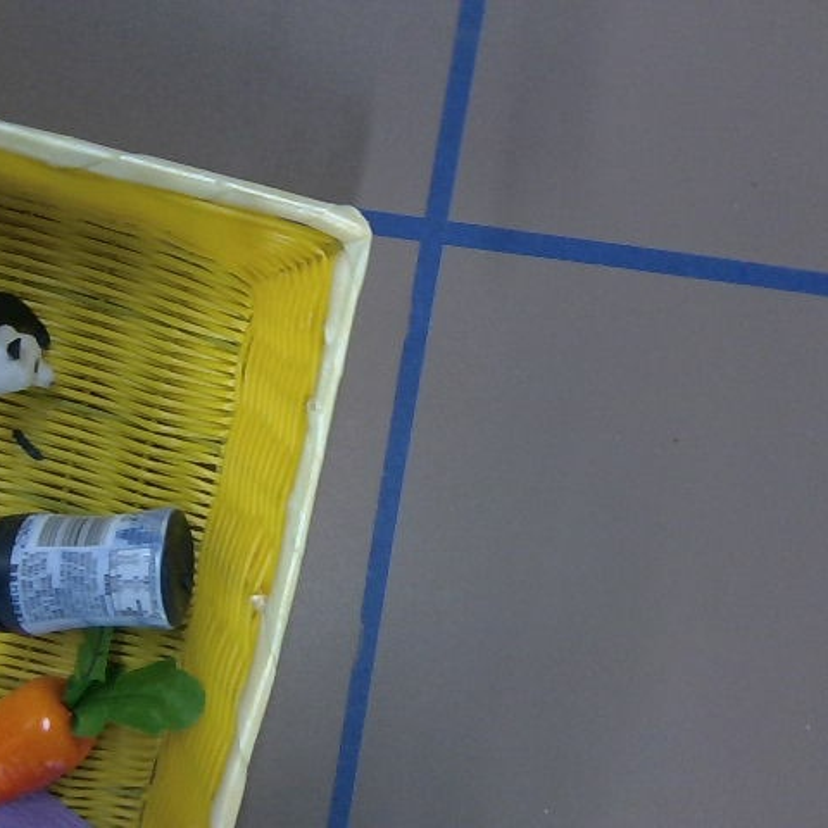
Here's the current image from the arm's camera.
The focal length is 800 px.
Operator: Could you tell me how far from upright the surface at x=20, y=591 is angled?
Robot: 83°
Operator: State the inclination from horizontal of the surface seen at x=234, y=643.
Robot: 61°
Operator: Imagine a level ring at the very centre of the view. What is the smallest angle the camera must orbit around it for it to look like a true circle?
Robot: 13°
